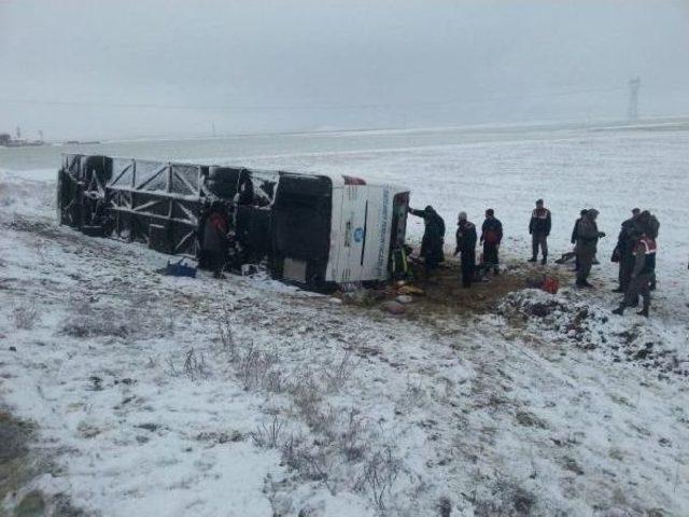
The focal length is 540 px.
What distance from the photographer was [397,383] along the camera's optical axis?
6.80 metres

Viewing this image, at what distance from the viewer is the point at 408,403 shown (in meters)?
6.29

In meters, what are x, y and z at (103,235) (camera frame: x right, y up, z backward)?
(-7.11, 0.68, -16.02)

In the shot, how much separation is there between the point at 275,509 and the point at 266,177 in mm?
8733

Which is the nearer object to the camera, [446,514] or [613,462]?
[446,514]

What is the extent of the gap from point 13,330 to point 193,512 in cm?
413

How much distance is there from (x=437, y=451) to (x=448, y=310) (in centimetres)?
547

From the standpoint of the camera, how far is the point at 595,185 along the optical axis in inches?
1101

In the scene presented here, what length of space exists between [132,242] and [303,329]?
8460mm

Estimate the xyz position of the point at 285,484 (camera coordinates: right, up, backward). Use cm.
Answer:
(-50, -191, -458)

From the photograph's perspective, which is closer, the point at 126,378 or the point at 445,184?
the point at 126,378

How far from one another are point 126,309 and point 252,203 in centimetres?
458

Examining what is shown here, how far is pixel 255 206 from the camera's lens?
12.2 m

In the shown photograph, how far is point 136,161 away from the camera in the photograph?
15.3 meters

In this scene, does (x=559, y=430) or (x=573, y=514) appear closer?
(x=573, y=514)

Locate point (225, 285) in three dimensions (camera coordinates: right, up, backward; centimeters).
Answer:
(-245, -57, -1116)

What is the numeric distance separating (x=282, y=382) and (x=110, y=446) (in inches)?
83.5

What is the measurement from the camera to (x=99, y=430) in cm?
500

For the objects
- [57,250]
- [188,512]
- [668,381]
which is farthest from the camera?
[57,250]

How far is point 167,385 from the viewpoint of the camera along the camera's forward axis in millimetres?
6043

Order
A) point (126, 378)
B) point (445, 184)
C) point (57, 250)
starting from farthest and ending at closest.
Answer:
1. point (445, 184)
2. point (57, 250)
3. point (126, 378)

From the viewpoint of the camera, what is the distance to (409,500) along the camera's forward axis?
15.1 feet

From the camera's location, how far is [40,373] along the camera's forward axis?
5.88 meters
